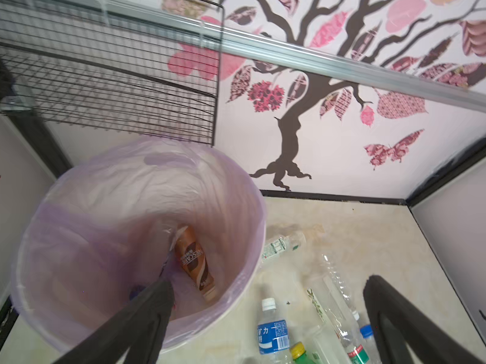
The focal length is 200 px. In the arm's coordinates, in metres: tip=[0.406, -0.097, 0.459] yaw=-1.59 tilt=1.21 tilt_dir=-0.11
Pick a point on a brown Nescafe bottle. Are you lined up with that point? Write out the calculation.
Brown Nescafe bottle: pixel (193, 262)
Going straight down, the gripper lands at: (213, 351)
Offset right in the picture ≈ -0.068 m
Offset up in the picture ≈ 0.139 m
Picture right, in the arm's axes = (cos(yaw), sin(yaw)) = (cos(-1.59), sin(-1.59)) = (-0.019, -1.000)
Picture up, in the arm's axes = (-sin(yaw), cos(yaw)) = (1.000, -0.019)
Move = offset right × picture right + offset up × picture up = -0.068 × (-0.019, -1.000) + 0.139 × (1.000, -0.019) = (0.140, 0.065) m
Target = tip + move = (0.406, -0.097) + (0.140, 0.065) = (0.546, -0.032) m
Distance to move = √(0.140² + 0.065²) = 0.154 m
Lined up (within 0.02 m)? 0.154 ≥ 0.02, so no
